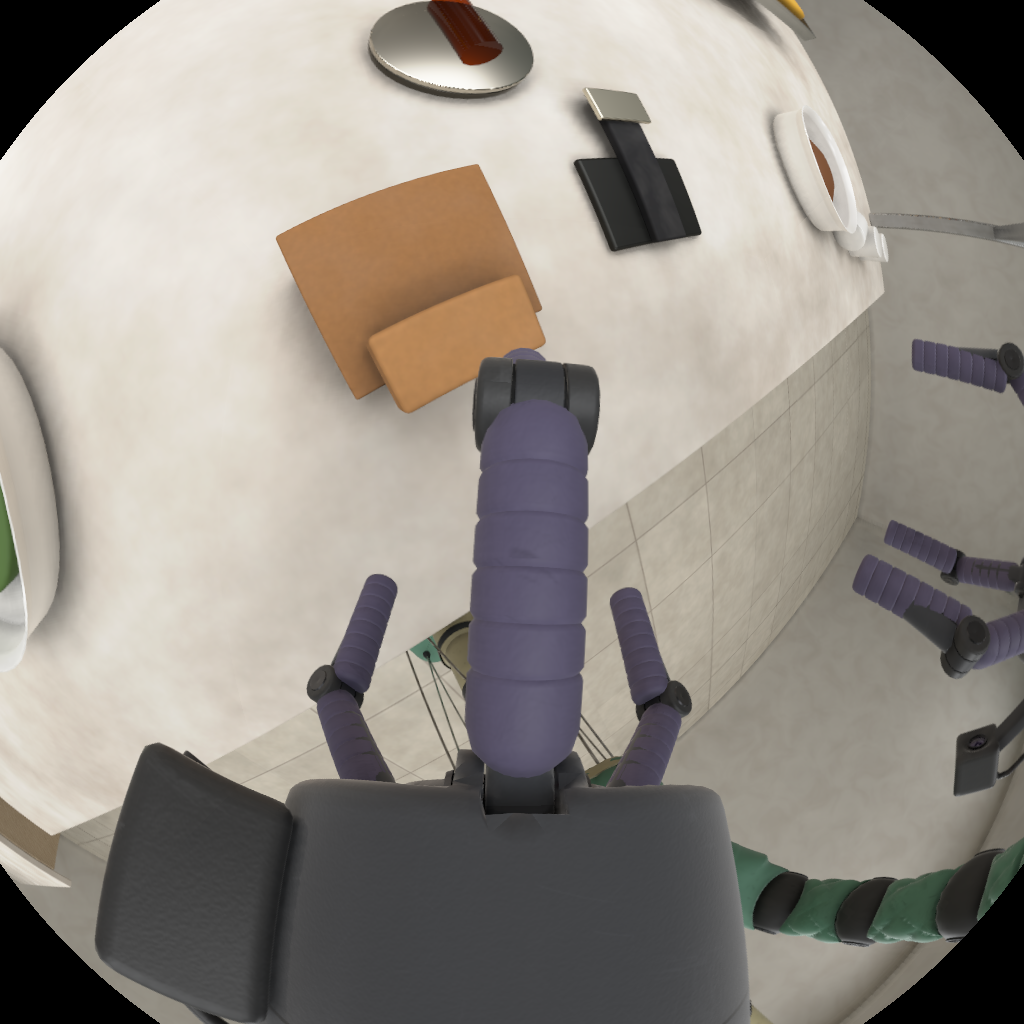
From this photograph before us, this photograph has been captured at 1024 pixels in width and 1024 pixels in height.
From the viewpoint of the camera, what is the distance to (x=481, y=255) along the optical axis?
0.662 feet

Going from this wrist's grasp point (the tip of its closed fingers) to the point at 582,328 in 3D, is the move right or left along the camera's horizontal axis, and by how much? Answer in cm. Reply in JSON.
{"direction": "right", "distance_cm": 7.5}

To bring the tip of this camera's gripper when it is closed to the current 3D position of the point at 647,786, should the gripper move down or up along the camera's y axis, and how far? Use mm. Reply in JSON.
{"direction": "down", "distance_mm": 25}

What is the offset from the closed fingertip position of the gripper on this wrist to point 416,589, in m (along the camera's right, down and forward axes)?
(-0.100, 0.073, 0.250)

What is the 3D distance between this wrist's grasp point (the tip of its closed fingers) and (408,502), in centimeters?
23.6

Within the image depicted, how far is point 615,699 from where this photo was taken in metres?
2.42

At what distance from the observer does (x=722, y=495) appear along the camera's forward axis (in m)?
2.13

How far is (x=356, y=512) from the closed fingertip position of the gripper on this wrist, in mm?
242

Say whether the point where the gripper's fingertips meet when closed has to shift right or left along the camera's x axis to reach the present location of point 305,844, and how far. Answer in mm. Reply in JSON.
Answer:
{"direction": "left", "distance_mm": 24}

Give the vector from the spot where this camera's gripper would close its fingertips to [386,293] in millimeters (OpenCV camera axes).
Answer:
(-74, -138, 57)

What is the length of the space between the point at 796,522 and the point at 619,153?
3.83 m

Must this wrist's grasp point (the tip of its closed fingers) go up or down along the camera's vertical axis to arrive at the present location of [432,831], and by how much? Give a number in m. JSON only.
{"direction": "down", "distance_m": 0.024}

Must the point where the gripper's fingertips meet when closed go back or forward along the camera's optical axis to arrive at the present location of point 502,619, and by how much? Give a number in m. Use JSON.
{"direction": "back", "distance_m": 0.093}

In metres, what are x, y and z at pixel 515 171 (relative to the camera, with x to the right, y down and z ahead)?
(0.003, -0.339, 0.264)

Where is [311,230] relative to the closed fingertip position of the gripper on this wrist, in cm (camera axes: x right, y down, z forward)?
(-11.6, -17.2, 2.2)

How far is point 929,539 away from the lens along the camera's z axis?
106 mm

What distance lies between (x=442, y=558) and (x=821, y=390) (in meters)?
3.77

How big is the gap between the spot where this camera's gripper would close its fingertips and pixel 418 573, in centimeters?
26.9

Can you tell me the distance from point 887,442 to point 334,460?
6.61 meters

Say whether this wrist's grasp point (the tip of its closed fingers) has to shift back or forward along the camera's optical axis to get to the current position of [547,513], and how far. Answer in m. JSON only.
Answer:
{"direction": "back", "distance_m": 0.091}
